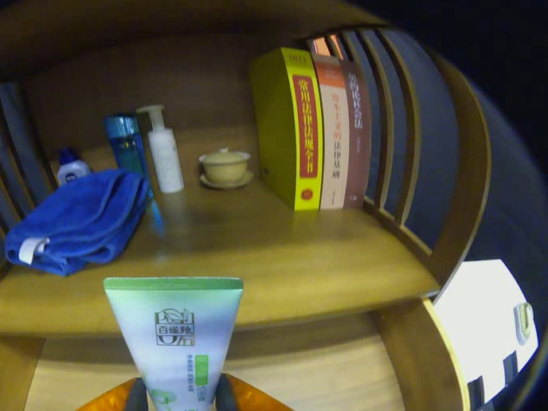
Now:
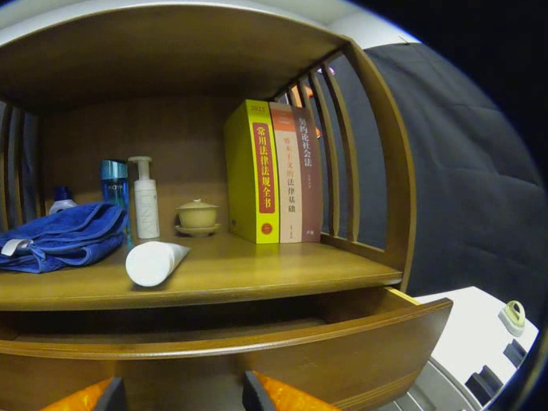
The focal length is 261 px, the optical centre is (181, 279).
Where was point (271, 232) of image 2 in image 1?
[311, 198]
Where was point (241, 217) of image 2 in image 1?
[276, 169]
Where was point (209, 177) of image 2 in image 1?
[235, 119]
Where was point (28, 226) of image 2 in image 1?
[38, 216]
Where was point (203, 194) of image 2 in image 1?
[229, 140]
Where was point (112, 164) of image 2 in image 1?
[119, 120]
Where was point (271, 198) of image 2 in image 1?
[313, 162]
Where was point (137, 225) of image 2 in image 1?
[158, 179]
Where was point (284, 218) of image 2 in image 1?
[327, 184]
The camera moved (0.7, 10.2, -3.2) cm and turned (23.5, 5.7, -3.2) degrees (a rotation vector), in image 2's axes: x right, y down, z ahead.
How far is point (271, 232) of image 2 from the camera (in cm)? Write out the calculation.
In image 1: (311, 198)
Lens distortion: too large to triangulate
Depth by eye ~ 37.1 cm
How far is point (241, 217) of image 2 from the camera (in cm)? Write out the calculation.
In image 1: (276, 169)
Lens distortion: too large to triangulate
Depth by eye ~ 42.9 cm
